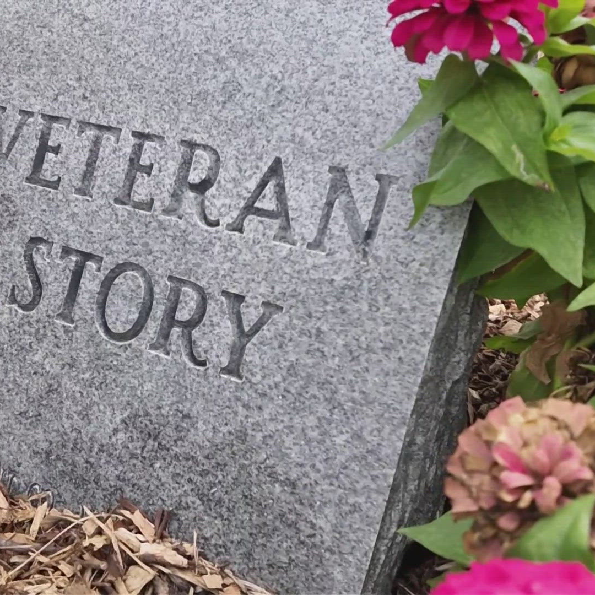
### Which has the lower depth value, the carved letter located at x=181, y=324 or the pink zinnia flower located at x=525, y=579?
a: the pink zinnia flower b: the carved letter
a

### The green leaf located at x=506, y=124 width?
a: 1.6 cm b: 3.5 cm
b

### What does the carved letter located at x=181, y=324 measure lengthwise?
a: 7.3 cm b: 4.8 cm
b

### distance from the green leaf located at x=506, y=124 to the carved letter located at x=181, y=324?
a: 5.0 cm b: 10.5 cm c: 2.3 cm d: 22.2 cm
d

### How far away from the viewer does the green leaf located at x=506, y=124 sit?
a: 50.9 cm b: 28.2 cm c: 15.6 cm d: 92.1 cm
a

